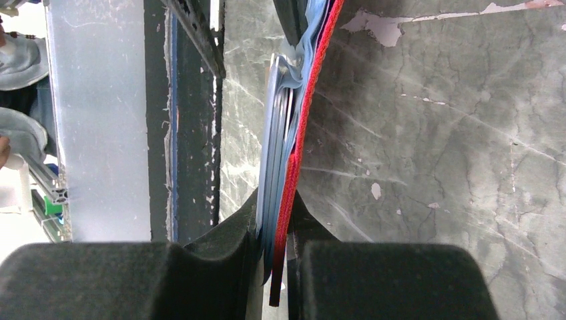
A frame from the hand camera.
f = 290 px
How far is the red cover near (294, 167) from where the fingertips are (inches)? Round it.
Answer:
Around 3 inches to the red cover near (294, 167).
